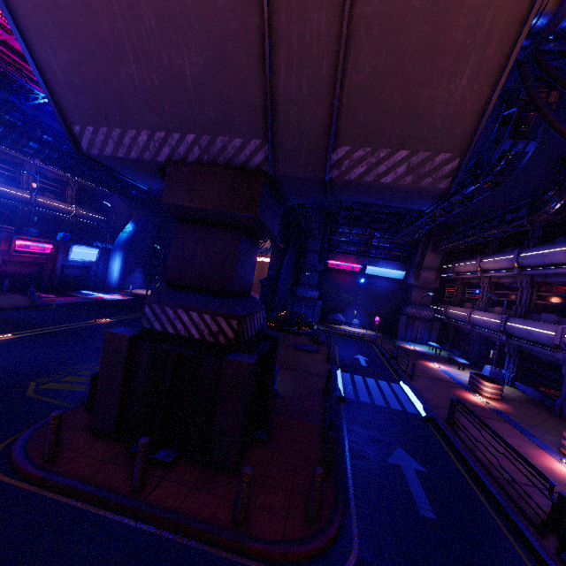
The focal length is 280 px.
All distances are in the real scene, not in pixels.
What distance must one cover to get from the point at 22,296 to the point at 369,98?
27316 millimetres

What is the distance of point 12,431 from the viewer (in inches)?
285

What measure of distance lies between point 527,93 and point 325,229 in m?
25.4

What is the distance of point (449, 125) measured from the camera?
5652 millimetres

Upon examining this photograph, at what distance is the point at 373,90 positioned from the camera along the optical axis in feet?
18.2

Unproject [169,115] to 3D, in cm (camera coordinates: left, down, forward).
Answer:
(274, -404, 682)

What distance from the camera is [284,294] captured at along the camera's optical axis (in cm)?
3331

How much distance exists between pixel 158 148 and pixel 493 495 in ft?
42.4

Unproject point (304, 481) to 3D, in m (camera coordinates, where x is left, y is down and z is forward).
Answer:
(-0.53, 4.85, 6.91)

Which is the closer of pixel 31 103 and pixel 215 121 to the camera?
pixel 215 121

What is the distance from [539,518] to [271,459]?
6.76 m

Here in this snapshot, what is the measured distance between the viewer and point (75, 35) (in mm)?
6098

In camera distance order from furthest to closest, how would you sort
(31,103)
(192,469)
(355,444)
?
1. (31,103)
2. (355,444)
3. (192,469)

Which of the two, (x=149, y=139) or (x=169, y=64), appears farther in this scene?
(x=149, y=139)

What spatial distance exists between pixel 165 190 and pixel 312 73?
15.1ft

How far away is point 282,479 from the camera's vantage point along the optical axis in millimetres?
6840

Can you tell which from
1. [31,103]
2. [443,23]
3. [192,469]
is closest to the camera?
[443,23]

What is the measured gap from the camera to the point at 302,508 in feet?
19.9

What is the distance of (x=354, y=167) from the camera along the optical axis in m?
6.66

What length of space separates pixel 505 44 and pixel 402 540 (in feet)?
31.2

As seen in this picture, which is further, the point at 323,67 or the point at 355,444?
the point at 355,444

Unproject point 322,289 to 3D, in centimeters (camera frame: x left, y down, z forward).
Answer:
(-507, 85, 3644)

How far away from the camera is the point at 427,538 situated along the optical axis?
6098mm
